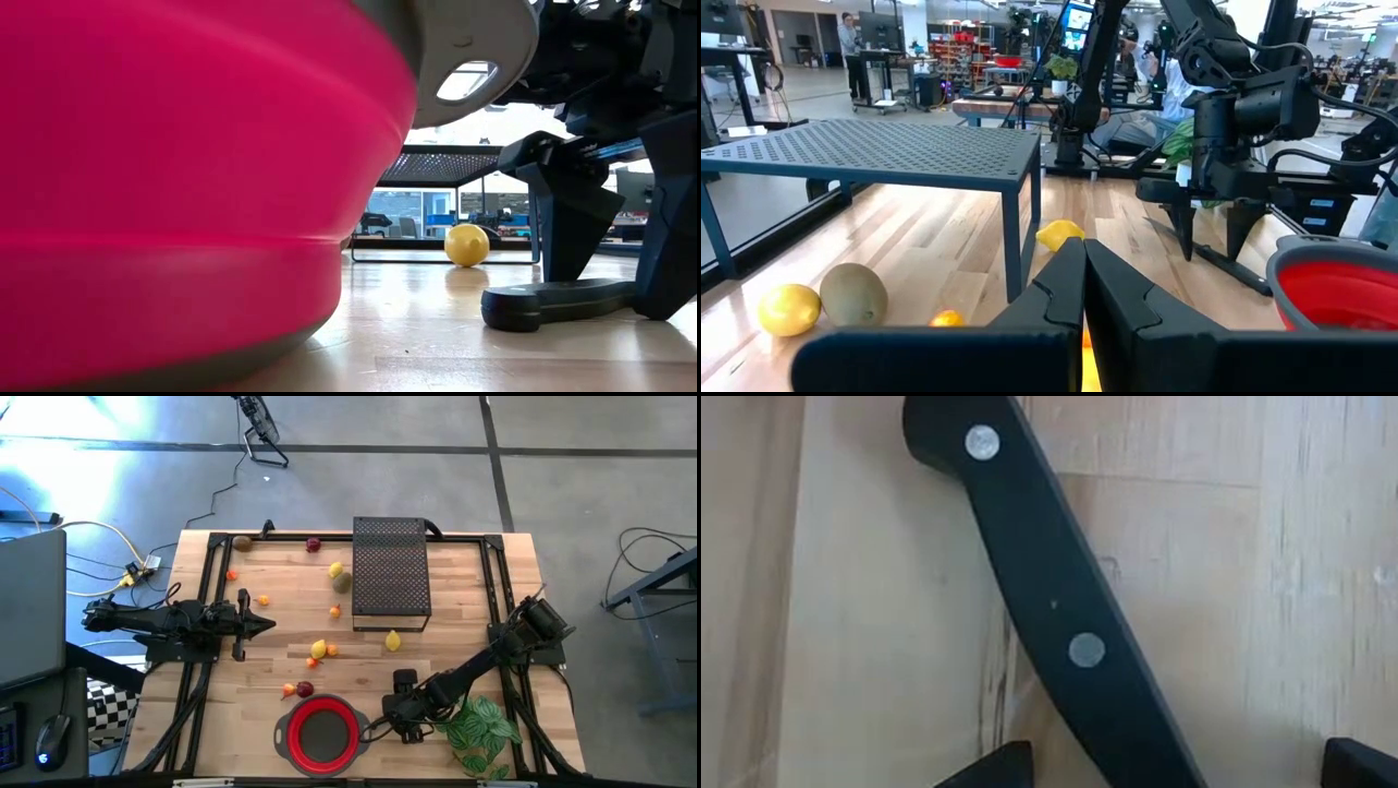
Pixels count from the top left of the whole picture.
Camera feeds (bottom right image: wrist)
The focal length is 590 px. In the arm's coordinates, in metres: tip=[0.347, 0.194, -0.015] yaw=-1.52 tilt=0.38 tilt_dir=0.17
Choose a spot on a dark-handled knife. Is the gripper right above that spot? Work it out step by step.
Dark-handled knife: at (1084, 660)
Going straight down, the gripper lands at: (1192, 760)
Gap right in the image ≈ -0.019 m
Gap up in the image ≈ 0.018 m
Image right, in the arm's axes = (cos(yaw), sin(yaw)) = (cos(-1.52), sin(-1.52)) = (0.051, -0.999)
Image up, in the arm's axes = (-sin(yaw), cos(yaw)) = (0.999, 0.051)
Move = gap right × image right + gap up × image up = -0.019 × (0.051, -0.999) + 0.018 × (0.999, 0.051) = (0.017, 0.020) m
Target = tip + move = (0.347, 0.194) + (0.017, 0.020) = (0.364, 0.214) m
Length of the move = √(0.017² + 0.020²) = 0.026 m
Lined up (within 0.02 m)? 0.026 ≥ 0.02, so no
